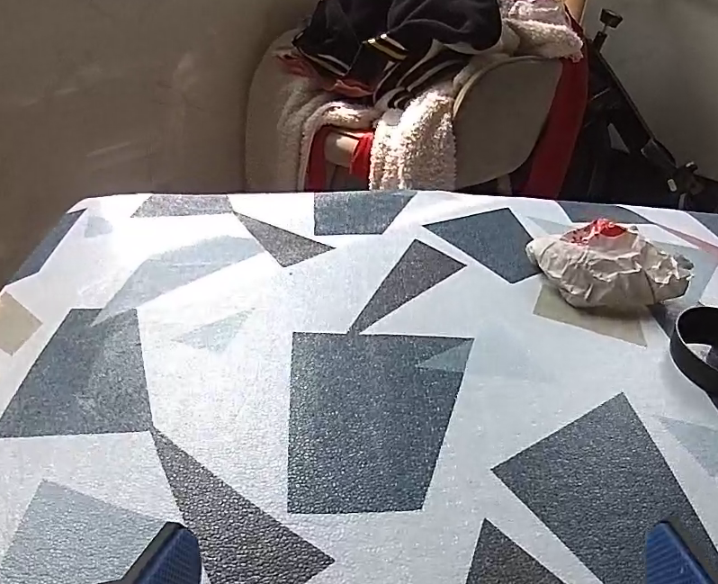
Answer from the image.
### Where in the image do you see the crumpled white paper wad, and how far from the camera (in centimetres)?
607,265, 39.5 centimeters

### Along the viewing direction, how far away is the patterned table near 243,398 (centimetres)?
31.2 centimeters

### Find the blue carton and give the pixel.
no blue carton in this image

